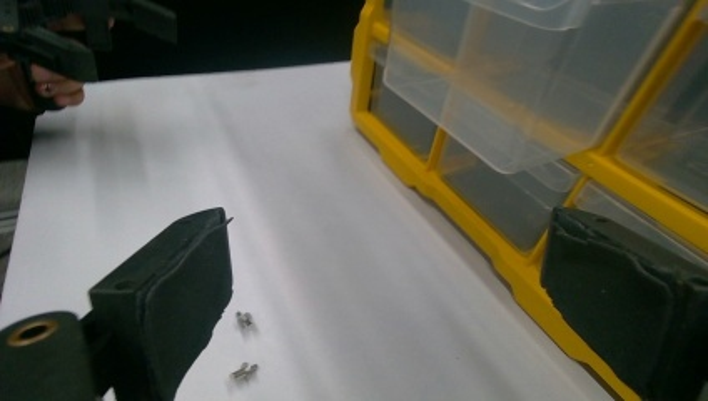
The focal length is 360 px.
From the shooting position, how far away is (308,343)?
0.23 meters

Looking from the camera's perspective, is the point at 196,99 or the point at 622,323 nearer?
the point at 622,323

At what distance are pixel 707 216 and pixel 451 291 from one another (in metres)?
0.15

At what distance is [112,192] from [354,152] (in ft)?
0.75

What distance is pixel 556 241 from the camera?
8.4 cm

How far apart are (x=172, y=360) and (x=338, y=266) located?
21.1 cm

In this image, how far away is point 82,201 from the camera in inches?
11.77

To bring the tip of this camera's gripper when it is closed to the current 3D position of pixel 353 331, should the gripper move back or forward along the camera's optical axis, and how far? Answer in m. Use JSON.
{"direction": "forward", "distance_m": 0.123}

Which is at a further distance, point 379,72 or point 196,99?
point 196,99

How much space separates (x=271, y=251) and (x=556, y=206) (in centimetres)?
20.2

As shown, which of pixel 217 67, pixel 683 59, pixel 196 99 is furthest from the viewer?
pixel 217 67

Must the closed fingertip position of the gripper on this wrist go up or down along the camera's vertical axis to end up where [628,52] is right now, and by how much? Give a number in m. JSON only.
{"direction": "up", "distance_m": 0.076}

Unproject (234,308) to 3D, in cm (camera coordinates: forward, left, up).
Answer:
(23.9, 7.8, -7.1)

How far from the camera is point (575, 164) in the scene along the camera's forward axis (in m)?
0.21

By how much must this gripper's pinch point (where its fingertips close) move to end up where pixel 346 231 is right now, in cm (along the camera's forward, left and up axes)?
(19.1, 1.5, -1.9)

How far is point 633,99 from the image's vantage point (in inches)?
7.09

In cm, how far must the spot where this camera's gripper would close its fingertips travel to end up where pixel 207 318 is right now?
5.6

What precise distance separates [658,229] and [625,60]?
8.5 centimetres

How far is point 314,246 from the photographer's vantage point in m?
0.29

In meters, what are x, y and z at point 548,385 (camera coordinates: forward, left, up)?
(0.221, -0.120, -0.114)

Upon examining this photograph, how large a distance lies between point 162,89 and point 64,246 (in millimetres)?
262

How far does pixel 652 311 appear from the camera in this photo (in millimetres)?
63

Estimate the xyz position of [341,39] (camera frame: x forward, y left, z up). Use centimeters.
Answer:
(61.7, 2.0, 27.4)

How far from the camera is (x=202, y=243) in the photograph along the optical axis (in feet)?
0.25

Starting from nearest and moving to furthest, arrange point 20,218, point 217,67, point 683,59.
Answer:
1. point 683,59
2. point 20,218
3. point 217,67

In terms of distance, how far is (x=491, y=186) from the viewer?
10.96 inches

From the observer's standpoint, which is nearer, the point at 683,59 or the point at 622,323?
the point at 622,323
